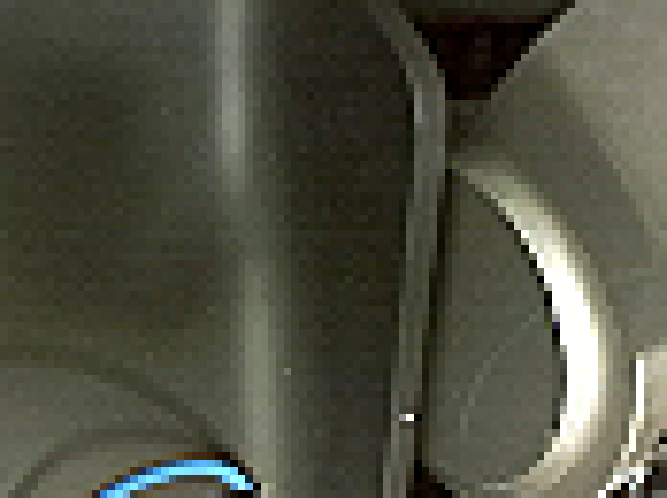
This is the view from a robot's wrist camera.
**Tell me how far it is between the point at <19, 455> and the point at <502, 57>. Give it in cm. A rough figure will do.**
23

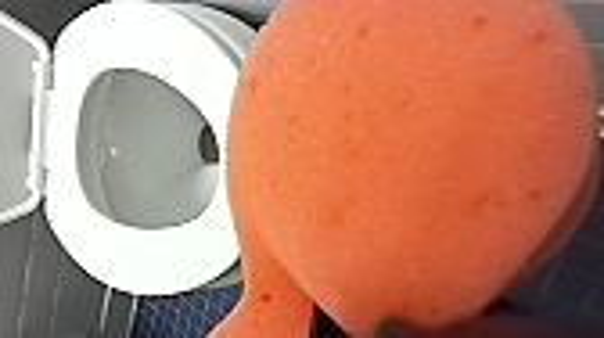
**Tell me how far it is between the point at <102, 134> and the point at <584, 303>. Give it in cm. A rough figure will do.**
84

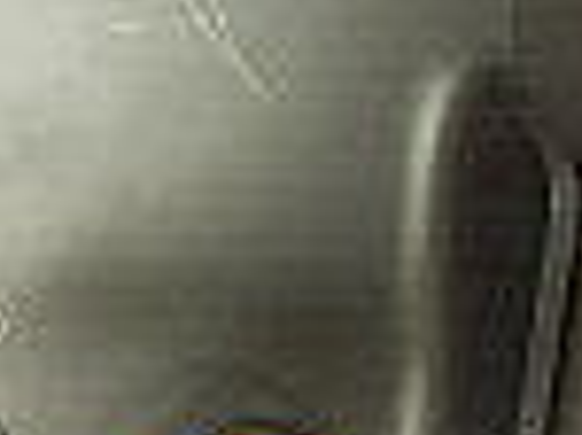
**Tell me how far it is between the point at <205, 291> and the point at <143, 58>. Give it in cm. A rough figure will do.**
8

